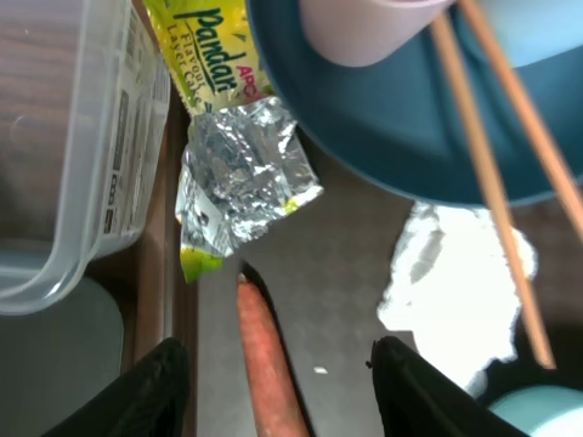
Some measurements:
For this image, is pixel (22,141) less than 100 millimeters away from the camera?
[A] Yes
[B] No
B
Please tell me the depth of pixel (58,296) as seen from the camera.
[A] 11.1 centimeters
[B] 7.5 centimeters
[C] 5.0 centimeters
A
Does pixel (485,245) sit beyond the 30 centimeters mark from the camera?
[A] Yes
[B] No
B
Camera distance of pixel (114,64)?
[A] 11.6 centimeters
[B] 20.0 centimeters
A
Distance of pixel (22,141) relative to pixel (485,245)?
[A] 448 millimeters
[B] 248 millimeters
B
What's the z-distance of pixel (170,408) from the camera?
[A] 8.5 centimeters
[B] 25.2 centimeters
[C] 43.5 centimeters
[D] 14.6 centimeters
A
